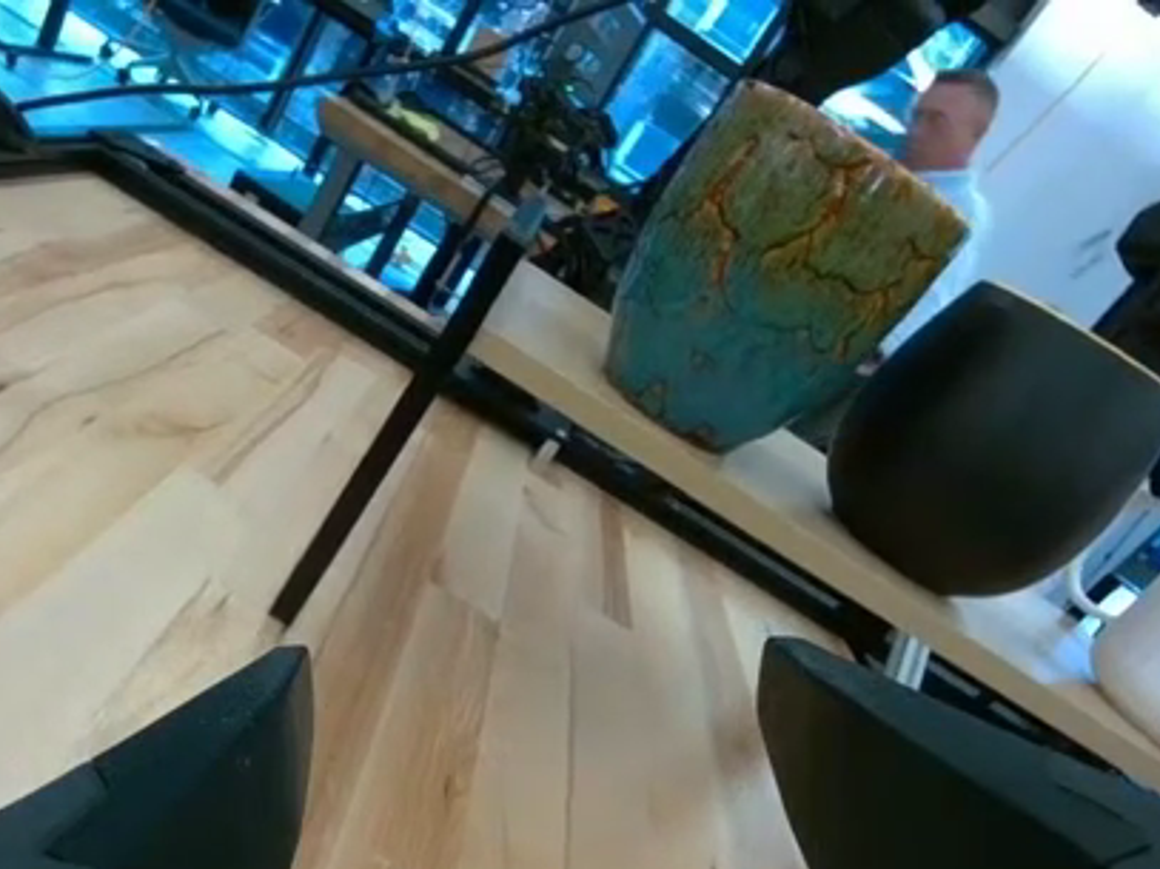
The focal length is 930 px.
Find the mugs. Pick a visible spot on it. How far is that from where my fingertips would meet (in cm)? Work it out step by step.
Where the fingertips would meet: at (534, 683), depth ~ 11.0 cm
Mugs: at (996, 428), depth ~ 34.3 cm
Forward = object depth - fingertip depth = 34.3 - 11.0 = 23.3 cm
Right of the fingertips ~ 19.5 cm
Down from the fingertips ~ -5.4 cm
Distance = sqrt(forward**2 + right**2 + down**2) = sqrt(23.3**2 + 19.5**2 + (-5.4)**2) = 30.9 cm
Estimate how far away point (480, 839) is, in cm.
34.4
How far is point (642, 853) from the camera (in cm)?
39.1
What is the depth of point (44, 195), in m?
0.63
